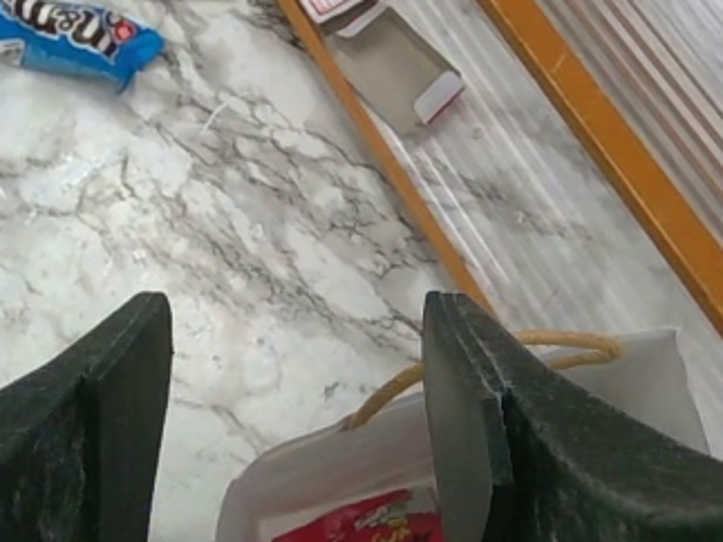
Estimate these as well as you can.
### How far do I shift left or right to line up with the blue snack at pixel (43,36)?
Roughly 15.9 centimetres left for the blue snack at pixel (43,36).

### What's the depth of the blue snack at pixel (43,36) in this frame?
About 51.2 centimetres from the camera.

